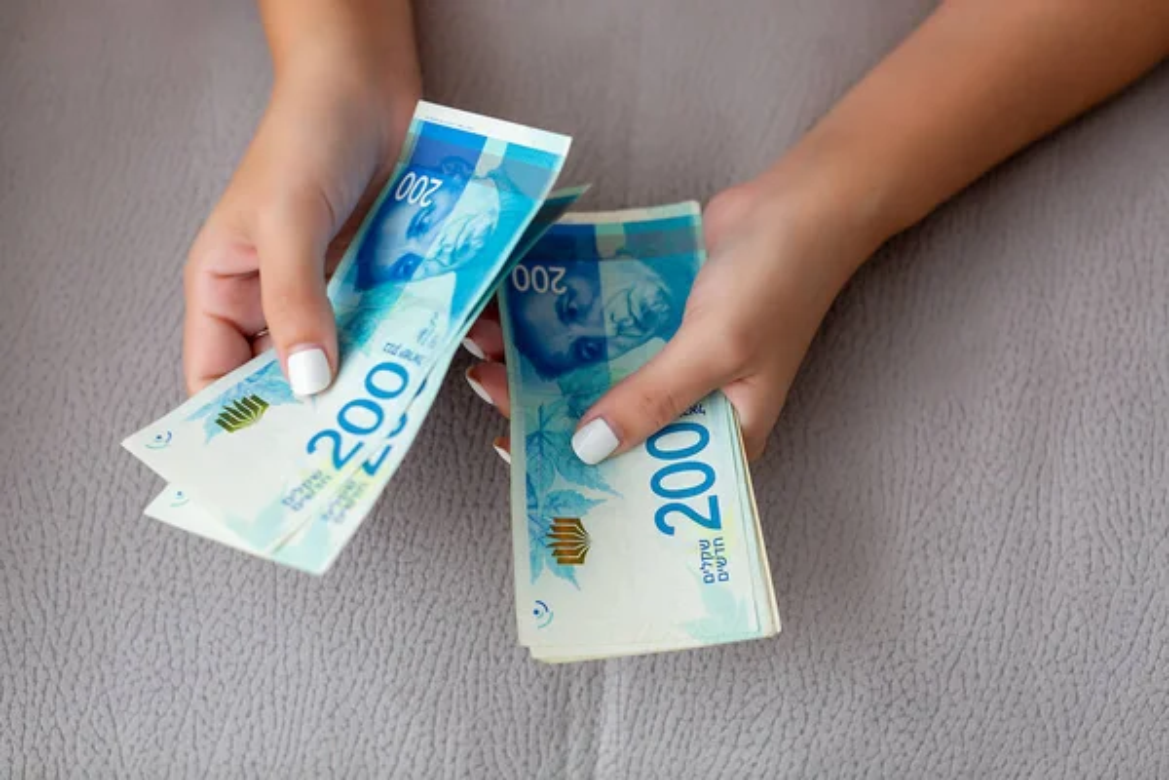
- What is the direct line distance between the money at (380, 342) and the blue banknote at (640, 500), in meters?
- ~0.092 meters.
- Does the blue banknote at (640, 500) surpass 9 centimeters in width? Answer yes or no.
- No.
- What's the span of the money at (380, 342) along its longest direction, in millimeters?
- ~154 millimeters.
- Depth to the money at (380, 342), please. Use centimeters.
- ~48.8 centimeters.
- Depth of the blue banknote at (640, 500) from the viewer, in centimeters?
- ~49.7 centimeters.
